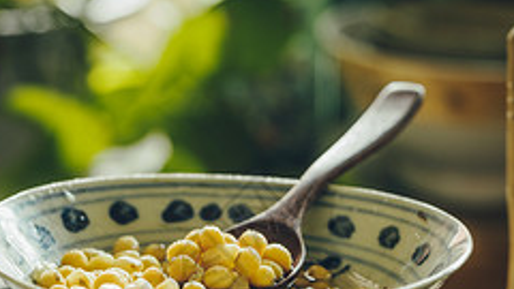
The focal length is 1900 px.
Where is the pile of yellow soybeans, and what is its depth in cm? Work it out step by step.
Pixel: (193, 272)
Edges: (35, 272), (373, 285)
Size in the image = sqrt((373 - 35)^2 + (285 - 272)^2) = 338 px
True size: about 11.3 cm
Distance from the camera = focal length * true size / size in the image = 1900 * 11.3 / 338 = 63.5 cm
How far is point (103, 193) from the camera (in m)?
0.685
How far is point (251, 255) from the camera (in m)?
0.634
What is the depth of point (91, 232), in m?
0.681
